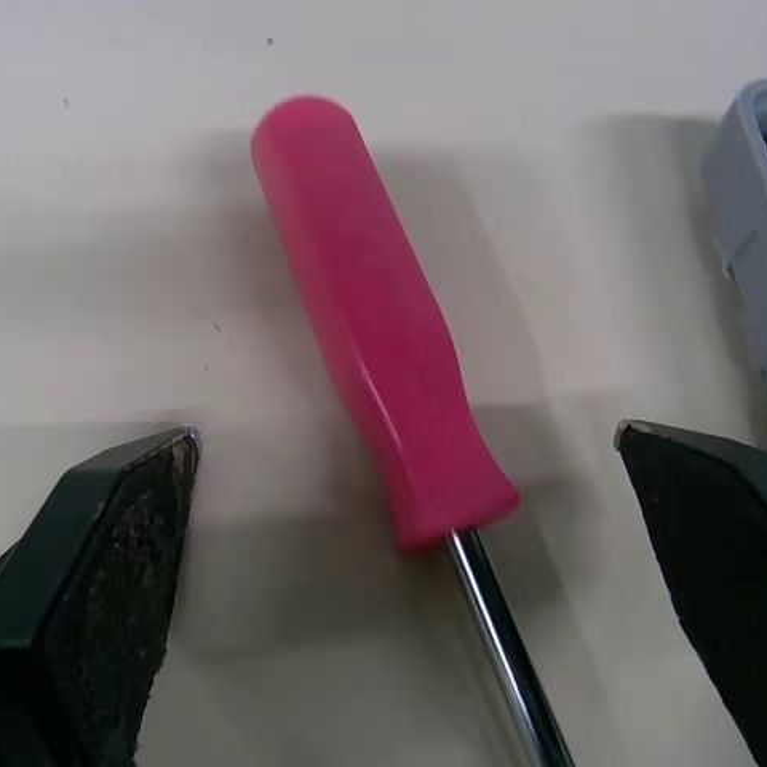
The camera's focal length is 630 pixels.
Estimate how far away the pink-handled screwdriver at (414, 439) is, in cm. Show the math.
Real size ≈ 1.6 cm
Edges: (374, 455), (471, 417)
Size in pixels = sqrt((471 - 374)^2 + (455 - 417)^2) = 104 px
Depth = focal length * real size / size in pixels = 630 * 1.6 / 104 = 9.7 cm
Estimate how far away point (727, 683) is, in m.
0.075
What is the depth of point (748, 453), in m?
0.077
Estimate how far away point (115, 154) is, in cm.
13.4
